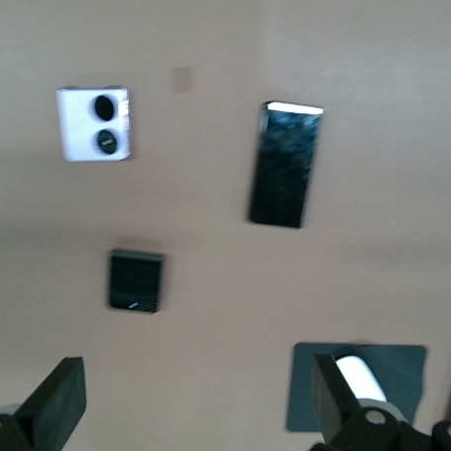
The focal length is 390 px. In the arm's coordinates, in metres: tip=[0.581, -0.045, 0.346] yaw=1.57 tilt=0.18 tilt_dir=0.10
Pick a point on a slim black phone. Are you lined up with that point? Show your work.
Slim black phone: at (288, 125)
Where the gripper would land: (211, 192)
Error right in the picture ≈ 0.099 m
Error up in the picture ≈ 0.083 m
Picture right, in the arm's axes = (cos(yaw), sin(yaw)) = (cos(1.57), sin(1.57)) = (0.001, 1.000)
Picture up, in the arm's axes = (-sin(yaw), cos(yaw)) = (-1.000, 0.001)
Move = error right × picture right + error up × picture up = 0.099 × (0.001, 1.000) + 0.083 × (-1.000, 0.001) = (-0.083, 0.099) m
New position = tip + move = (0.581, -0.045) + (-0.083, 0.099) = (0.498, 0.054) m
Length of the move = √((-0.083)² + 0.099²) = 0.129 m
Lined up (within 0.02 m)? 0.129 ≥ 0.02, so no
